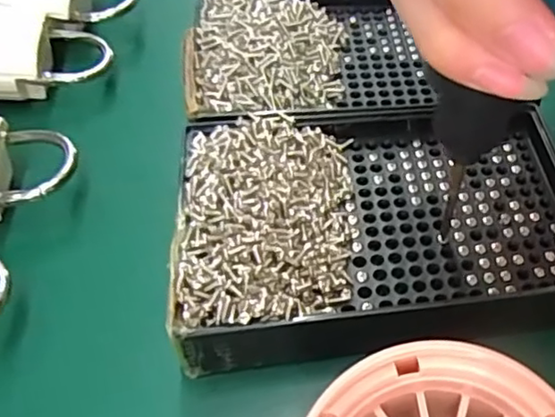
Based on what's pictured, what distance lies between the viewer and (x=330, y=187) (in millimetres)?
219

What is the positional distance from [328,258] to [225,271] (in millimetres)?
33

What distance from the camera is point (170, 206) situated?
248 millimetres

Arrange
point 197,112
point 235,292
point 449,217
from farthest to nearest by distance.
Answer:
1. point 197,112
2. point 449,217
3. point 235,292

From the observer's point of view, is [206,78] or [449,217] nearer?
[449,217]

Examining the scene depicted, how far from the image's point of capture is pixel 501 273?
7.64 inches

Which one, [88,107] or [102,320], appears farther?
[88,107]

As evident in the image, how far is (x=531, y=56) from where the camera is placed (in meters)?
0.12

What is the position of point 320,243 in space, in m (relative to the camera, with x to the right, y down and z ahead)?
(0.015, 0.012, 0.203)

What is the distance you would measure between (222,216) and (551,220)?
0.11 metres

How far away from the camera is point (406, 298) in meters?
0.19

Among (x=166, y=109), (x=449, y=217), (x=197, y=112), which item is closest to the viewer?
(x=449, y=217)

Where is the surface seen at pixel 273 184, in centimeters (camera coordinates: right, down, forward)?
(0.0, -0.8, 21.2)

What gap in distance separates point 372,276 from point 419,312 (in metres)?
0.03

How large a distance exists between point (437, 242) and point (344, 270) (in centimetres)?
3.4

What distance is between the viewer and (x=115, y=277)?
8.91 inches

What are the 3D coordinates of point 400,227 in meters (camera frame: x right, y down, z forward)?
(0.043, 0.007, 0.210)

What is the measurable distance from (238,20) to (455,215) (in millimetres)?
126

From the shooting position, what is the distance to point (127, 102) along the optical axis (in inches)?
11.35

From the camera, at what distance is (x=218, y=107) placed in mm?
241

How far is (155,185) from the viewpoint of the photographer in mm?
255

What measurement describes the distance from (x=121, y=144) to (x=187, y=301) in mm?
101

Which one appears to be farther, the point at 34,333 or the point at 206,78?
the point at 206,78
